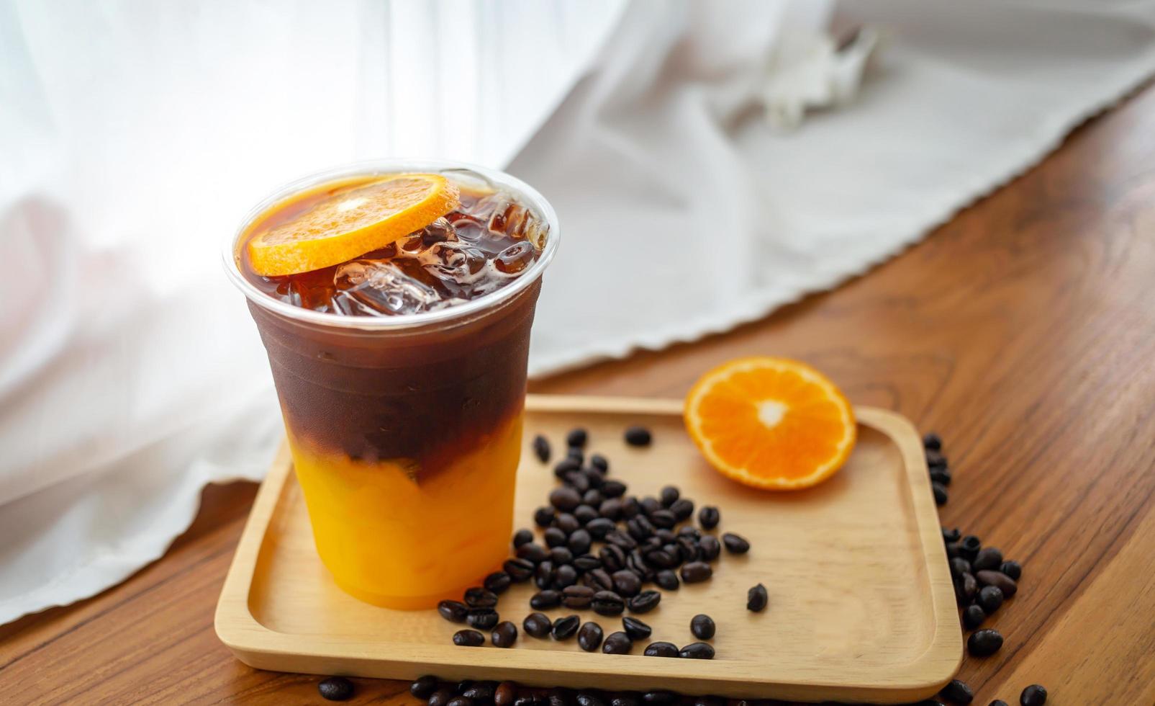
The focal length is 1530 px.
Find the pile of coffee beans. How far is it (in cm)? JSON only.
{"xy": [602, 558], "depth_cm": 49.3}
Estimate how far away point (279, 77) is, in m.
0.533
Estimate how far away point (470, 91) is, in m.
0.581
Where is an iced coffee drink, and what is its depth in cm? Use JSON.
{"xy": [402, 362], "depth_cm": 42.3}
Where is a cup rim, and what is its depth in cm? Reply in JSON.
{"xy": [396, 319], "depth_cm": 40.9}
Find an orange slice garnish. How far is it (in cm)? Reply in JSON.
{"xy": [352, 223], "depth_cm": 43.1}
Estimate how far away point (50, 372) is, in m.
0.509
